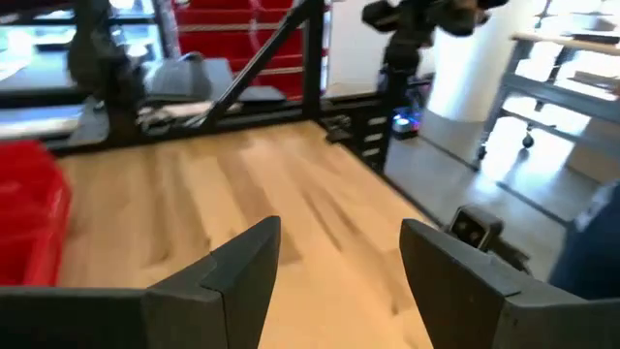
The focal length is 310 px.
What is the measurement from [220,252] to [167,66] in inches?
51.02

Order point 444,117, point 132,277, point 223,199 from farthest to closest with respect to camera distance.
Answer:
point 444,117
point 223,199
point 132,277

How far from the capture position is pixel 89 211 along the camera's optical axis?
1.334 ft

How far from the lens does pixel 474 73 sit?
2316 mm

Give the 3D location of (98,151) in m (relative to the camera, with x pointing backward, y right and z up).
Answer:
(-0.533, -0.368, 0.045)

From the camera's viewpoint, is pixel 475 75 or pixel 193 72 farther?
pixel 475 75

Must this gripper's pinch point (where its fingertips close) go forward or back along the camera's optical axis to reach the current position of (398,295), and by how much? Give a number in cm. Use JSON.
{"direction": "forward", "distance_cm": 21.7}

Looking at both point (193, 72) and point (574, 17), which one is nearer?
point (193, 72)

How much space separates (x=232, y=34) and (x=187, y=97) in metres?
1.512

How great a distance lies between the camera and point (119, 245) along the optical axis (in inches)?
14.25

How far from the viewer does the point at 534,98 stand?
5.655ft

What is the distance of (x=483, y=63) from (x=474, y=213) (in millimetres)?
2324

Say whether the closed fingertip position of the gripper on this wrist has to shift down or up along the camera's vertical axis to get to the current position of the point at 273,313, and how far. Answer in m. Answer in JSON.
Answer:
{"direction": "down", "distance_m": 0.112}

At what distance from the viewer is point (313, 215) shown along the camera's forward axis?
0.425 metres

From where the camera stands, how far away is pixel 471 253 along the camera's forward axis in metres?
0.076

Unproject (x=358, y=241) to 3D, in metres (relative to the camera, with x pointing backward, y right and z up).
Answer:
(-0.388, 0.057, -0.079)

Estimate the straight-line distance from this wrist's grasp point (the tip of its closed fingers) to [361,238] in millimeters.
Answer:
292

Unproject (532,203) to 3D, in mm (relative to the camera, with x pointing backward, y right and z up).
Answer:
(-1786, 1261, -145)

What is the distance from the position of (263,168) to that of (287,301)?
25.3 centimetres

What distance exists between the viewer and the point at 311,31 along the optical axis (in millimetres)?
592

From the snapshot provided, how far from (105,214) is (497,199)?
6.337 feet

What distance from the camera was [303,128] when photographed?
652mm

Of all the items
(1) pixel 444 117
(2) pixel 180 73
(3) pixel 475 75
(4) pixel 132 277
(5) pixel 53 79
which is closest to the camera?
(4) pixel 132 277

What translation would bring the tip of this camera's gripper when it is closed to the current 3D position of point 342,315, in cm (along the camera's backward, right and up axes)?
(-19.4, 1.9, -11.5)

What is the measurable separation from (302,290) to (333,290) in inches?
1.28

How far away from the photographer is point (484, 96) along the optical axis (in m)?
2.375

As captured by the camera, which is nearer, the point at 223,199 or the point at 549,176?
the point at 223,199
